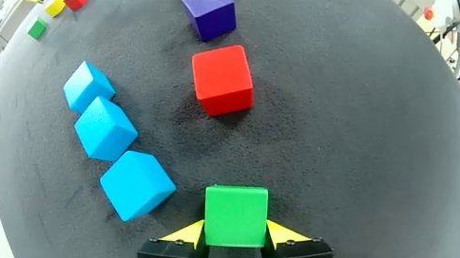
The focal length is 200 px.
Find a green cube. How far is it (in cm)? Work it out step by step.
Location: (237, 215)
Edges: (204, 215), (267, 218)
Apparent size = sqrt((267 - 204)^2 + (218 - 215)^2) = 63 px
Physical size: about 3.0 cm
Distance from the camera = focal length * physical size / apparent size = 200 * 3.0 / 63 = 9.5 cm
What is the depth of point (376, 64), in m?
0.13
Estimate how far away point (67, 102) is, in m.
0.14
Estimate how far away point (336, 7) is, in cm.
14.0
